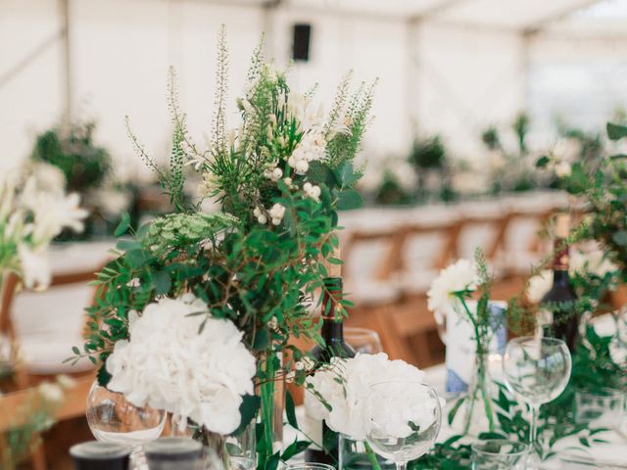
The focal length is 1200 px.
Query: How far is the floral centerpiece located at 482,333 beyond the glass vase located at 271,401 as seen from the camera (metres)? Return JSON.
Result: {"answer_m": 0.30}
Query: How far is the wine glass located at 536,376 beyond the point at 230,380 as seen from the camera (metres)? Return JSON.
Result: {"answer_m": 0.38}
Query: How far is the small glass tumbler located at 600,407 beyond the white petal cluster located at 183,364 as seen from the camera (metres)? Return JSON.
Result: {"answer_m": 0.56}
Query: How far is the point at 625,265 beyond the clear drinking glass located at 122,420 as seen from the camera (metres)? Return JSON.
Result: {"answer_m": 0.47}
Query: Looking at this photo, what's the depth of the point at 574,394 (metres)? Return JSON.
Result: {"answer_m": 1.81}
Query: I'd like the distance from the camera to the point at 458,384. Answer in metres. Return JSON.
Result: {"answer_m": 1.87}
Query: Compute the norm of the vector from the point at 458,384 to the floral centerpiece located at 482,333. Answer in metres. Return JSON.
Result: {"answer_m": 0.18}
